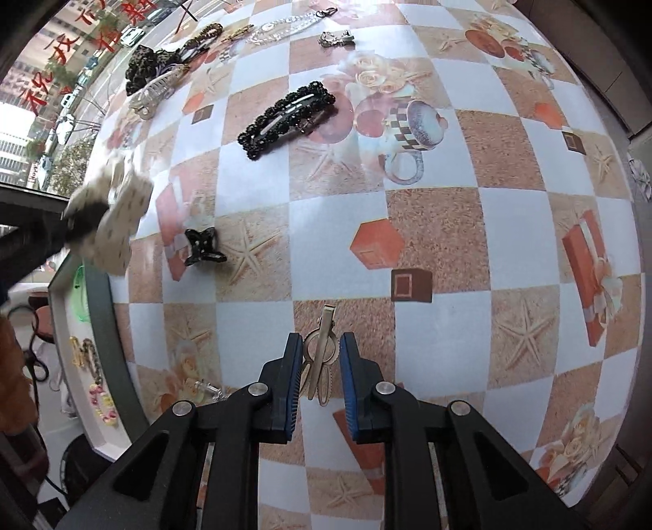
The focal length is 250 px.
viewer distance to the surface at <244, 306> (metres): 0.17
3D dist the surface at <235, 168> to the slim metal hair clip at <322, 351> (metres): 0.15
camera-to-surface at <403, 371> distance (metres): 0.14
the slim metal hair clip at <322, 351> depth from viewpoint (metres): 0.13
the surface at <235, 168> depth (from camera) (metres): 0.18
